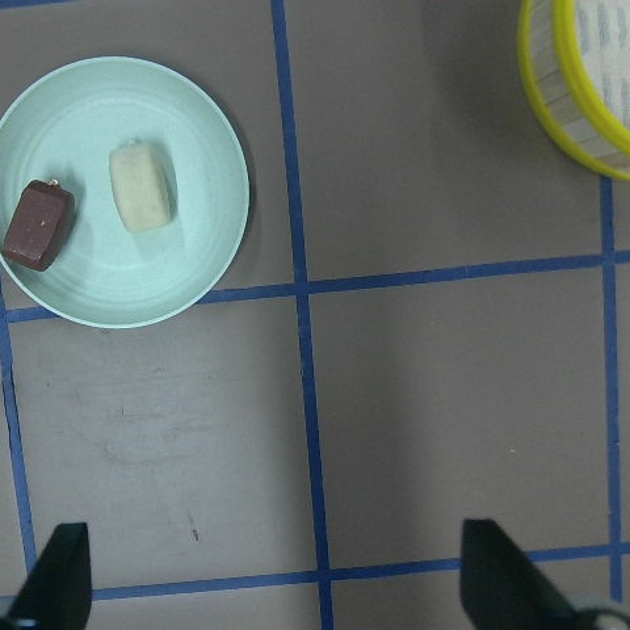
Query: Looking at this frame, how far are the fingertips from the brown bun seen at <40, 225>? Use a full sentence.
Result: Right now, the brown bun seen at <40, 225> is 333 mm from the gripper tips.
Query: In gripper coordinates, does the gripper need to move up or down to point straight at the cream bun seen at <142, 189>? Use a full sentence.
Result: In the gripper's own frame, pointing straight at the cream bun seen at <142, 189> requires the gripper to move up.
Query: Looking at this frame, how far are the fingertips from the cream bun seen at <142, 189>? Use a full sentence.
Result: Right now, the cream bun seen at <142, 189> is 318 mm from the gripper tips.
